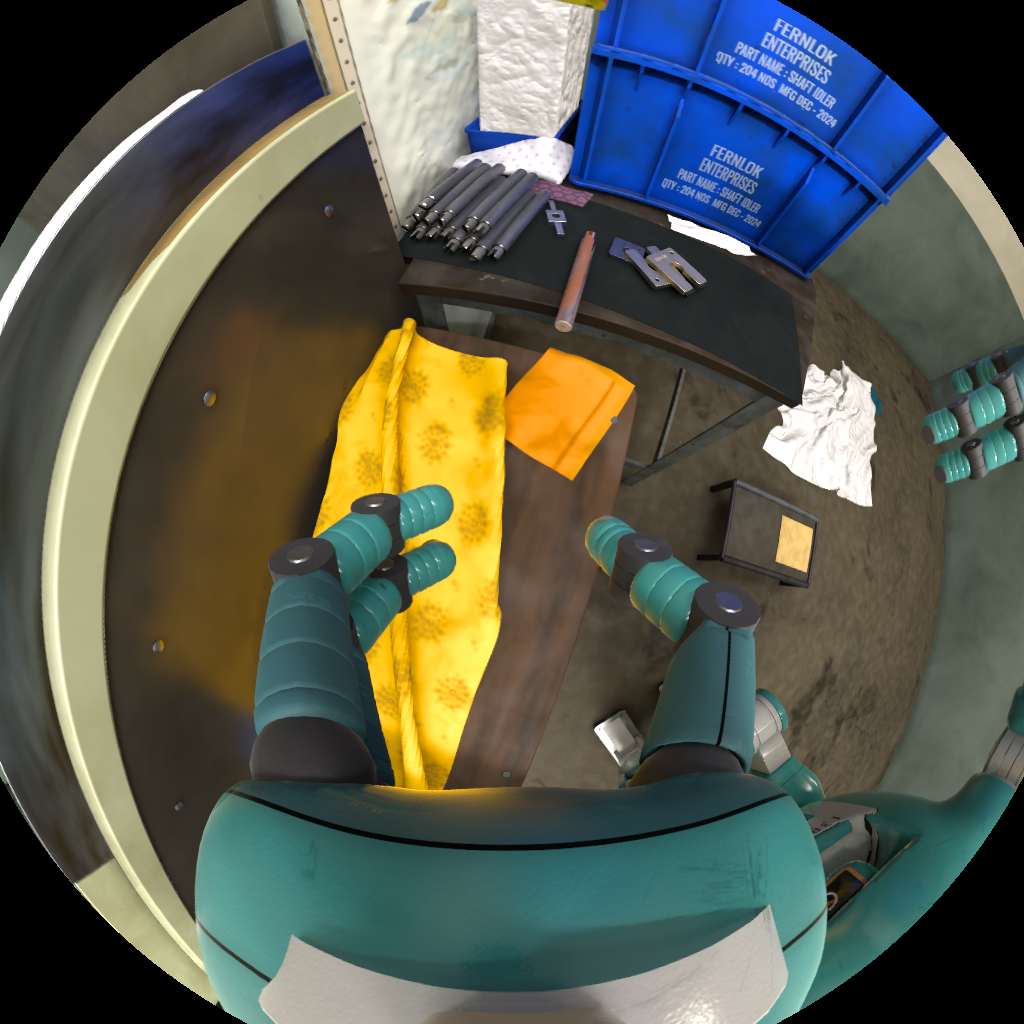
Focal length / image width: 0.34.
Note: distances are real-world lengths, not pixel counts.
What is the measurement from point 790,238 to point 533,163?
372 mm

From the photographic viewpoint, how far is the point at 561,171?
298 millimetres

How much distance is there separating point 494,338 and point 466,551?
824 mm

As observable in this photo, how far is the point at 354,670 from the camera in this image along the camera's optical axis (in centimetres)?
5.3

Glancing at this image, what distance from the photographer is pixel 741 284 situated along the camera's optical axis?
0.302m

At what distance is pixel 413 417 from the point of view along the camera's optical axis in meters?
0.306

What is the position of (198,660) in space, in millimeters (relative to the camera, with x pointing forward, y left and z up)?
(165, 232, -110)

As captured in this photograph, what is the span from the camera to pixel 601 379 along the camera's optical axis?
0.314m

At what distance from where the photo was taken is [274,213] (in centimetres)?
12.0

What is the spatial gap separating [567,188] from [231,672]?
0.652 metres

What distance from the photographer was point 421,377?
1.021 ft

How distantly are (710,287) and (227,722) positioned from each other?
2.195 feet

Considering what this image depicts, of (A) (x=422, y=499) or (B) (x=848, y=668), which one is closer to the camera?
(A) (x=422, y=499)

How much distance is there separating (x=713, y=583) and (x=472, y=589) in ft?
0.739

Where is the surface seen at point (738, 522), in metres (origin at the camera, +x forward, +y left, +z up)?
(0.753, -0.575, -0.027)

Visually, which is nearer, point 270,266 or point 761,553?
point 270,266

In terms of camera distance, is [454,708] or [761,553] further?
[761,553]

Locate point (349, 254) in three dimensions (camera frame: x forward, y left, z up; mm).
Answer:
(211, 136, 215)

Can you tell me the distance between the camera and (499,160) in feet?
0.977

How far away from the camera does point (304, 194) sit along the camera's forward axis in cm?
13.1

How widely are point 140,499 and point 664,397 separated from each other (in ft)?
3.536

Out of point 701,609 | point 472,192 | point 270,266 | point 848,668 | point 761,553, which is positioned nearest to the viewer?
point 701,609

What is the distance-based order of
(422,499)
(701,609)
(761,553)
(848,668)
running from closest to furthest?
1. (701,609)
2. (422,499)
3. (761,553)
4. (848,668)
